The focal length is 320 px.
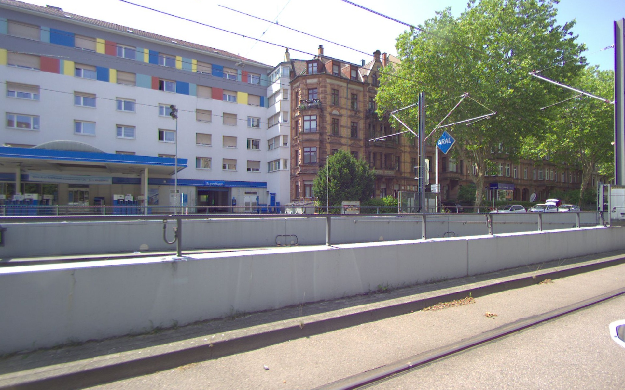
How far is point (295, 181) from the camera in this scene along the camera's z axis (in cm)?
3903

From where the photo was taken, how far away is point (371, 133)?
39.3 m

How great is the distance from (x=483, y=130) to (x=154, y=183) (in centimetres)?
3506

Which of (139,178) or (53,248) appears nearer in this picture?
(53,248)

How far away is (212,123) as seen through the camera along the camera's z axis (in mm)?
39632

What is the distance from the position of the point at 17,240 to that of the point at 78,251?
1400 mm

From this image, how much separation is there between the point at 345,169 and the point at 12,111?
105 ft

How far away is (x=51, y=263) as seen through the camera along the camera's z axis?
8.51 metres

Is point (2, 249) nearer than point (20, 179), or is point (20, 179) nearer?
point (2, 249)

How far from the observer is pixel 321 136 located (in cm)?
3710

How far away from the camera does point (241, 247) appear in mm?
11363

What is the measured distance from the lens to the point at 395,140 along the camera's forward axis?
144 ft

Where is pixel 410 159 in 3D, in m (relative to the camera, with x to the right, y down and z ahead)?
(13.43, -5.10, 44.99)

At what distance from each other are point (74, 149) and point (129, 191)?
1213 cm

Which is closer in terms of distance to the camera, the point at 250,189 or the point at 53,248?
the point at 53,248

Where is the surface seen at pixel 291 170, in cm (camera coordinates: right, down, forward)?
(-283, -313, 3939)

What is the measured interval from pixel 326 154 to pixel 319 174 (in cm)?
570

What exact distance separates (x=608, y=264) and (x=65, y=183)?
4067cm

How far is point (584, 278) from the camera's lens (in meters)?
6.42

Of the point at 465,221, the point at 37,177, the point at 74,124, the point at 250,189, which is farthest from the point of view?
the point at 250,189

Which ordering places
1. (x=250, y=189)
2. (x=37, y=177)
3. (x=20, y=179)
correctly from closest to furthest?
(x=37, y=177) → (x=20, y=179) → (x=250, y=189)

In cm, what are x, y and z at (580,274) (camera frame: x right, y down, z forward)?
(564, 157, 681)

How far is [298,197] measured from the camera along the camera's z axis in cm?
3358
